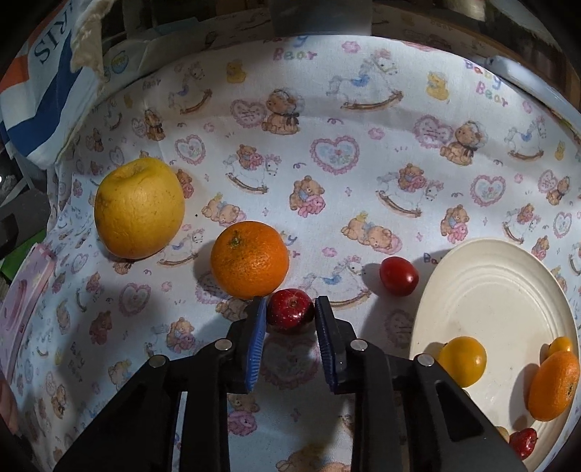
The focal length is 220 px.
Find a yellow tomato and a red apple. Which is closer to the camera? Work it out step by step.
Yellow tomato: at (463, 358), depth ≈ 7.6 cm
Red apple: at (291, 308), depth ≈ 11.6 cm
Compare the depths: 7.6 < 11.6
Answer: yellow tomato
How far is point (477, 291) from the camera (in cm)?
11.6
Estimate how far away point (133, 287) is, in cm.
15.3
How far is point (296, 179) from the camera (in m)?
0.178
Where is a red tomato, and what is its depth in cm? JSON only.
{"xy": [400, 277], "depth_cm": 12.5}
